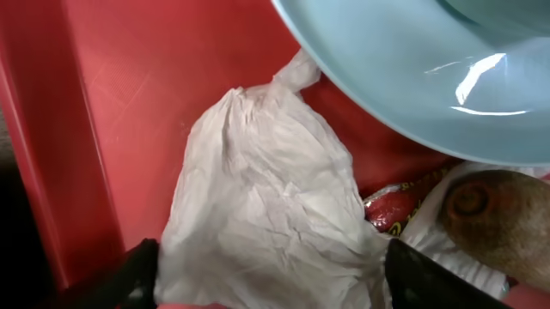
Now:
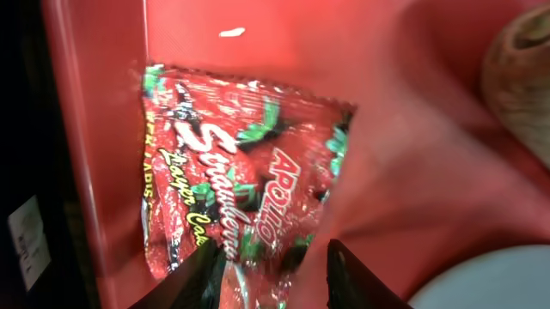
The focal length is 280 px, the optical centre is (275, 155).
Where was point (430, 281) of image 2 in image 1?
out of view
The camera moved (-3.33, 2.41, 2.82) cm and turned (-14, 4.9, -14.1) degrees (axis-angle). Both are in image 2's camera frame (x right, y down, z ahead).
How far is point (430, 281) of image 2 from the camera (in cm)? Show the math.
Same point in image 1: out of view, so can't triangulate
Estimated depth ≈ 11.7 cm
